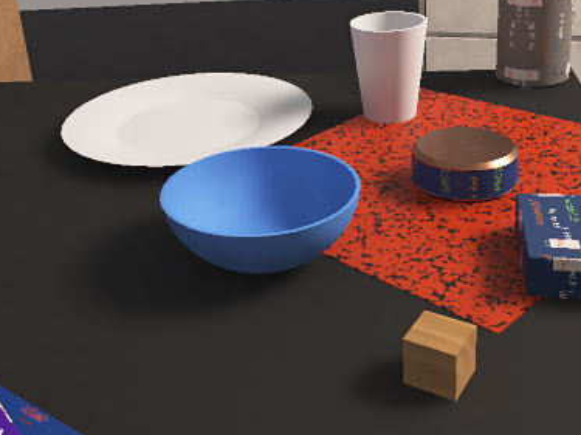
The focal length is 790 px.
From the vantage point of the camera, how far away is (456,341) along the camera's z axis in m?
0.458

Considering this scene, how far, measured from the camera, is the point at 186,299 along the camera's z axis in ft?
1.833

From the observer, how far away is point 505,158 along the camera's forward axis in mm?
649

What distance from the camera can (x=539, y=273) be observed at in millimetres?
533

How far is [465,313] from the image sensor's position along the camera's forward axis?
53.0 centimetres

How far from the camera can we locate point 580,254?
529 millimetres

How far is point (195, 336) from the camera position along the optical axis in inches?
20.54

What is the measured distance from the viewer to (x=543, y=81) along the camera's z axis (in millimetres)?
867

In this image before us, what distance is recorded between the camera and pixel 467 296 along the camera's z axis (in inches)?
21.51
